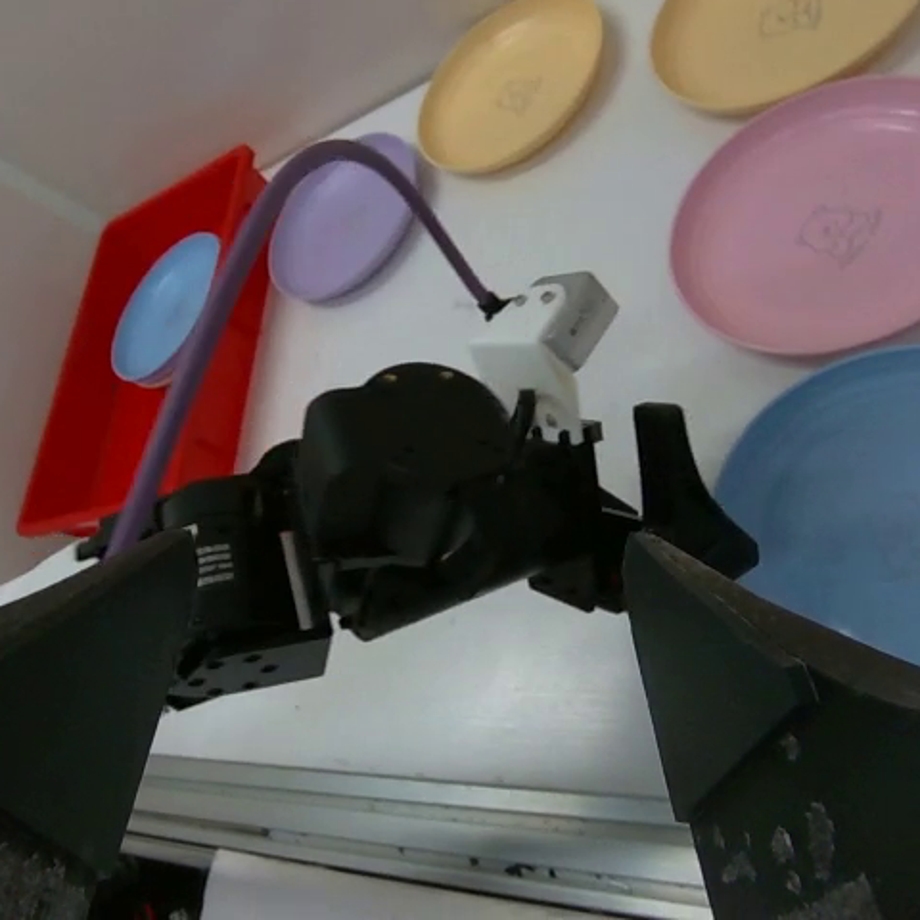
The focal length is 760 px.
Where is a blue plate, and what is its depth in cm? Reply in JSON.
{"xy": [160, 315], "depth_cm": 91.9}
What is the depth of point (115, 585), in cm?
11.4
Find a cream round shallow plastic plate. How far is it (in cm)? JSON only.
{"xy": [727, 56], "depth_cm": 57.7}
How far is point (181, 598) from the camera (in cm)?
14.3
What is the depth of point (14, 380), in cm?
92.3
